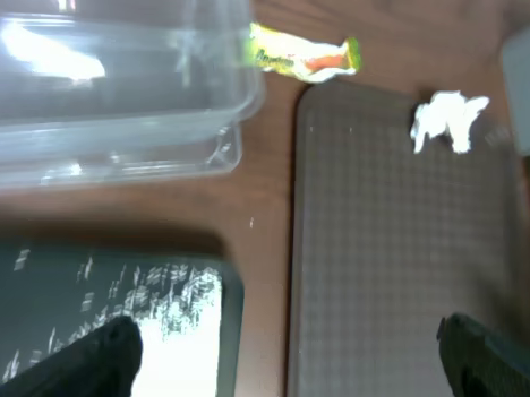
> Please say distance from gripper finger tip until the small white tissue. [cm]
38.3 cm
